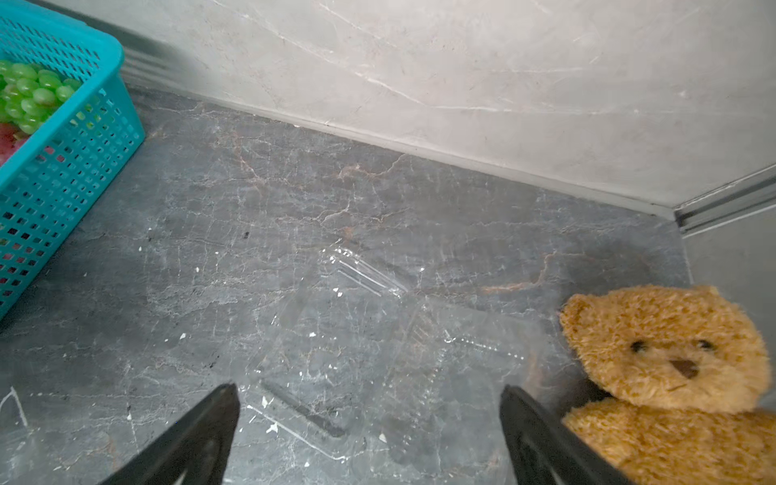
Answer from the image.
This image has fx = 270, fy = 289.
Relative to the TCP, is the teddy bear at (669,347) off to the right? True or false? True.
can u tell if the teal basket at (63,167) is left or right of gripper Left.
Estimate depth: the teddy bear at (669,347). 250 millimetres.
